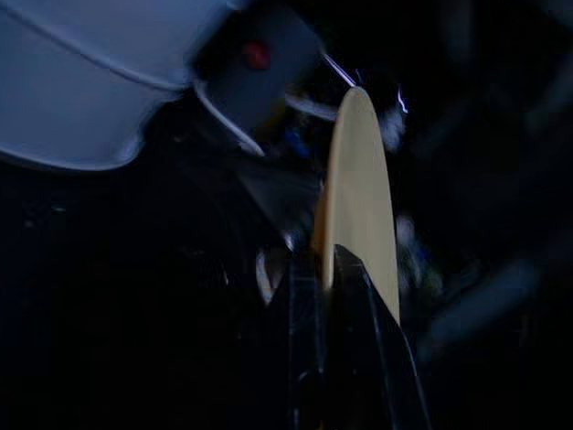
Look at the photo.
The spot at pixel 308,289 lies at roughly 80 millimeters from the camera.
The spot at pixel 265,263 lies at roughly 420 millimeters from the camera.
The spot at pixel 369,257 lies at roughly 227 millimeters from the camera.
